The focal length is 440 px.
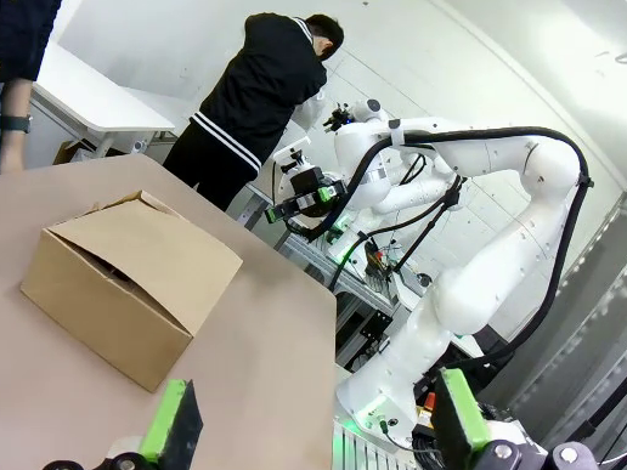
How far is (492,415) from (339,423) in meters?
0.533

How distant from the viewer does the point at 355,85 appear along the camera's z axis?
3170 mm

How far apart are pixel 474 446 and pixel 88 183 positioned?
735 millimetres

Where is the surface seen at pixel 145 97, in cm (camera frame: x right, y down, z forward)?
(-88.6, -74.0, 215.1)

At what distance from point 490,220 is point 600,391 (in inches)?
63.20

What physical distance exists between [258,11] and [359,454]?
10.382 ft

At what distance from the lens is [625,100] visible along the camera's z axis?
2.399 metres

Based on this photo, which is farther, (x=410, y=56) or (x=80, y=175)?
(x=410, y=56)

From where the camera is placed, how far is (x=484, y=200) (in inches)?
131.64

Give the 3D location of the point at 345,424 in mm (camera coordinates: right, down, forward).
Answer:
(70, 384, 837)

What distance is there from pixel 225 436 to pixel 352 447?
0.444m

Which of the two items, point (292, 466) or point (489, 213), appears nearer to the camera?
point (292, 466)

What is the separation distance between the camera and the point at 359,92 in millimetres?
3181

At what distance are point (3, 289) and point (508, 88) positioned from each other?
3.530m

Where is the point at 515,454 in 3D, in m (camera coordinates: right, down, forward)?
(0.050, 0.052, 0.089)

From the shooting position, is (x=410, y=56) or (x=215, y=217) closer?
(x=215, y=217)

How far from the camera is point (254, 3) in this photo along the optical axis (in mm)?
3040

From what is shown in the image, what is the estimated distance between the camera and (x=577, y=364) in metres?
2.732

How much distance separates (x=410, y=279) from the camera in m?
2.428

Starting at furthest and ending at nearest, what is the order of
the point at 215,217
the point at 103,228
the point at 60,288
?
1. the point at 215,217
2. the point at 103,228
3. the point at 60,288

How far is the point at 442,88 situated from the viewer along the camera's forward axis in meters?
3.147

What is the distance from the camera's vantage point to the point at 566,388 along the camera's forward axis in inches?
106.50

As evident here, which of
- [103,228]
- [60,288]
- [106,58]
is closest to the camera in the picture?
[60,288]
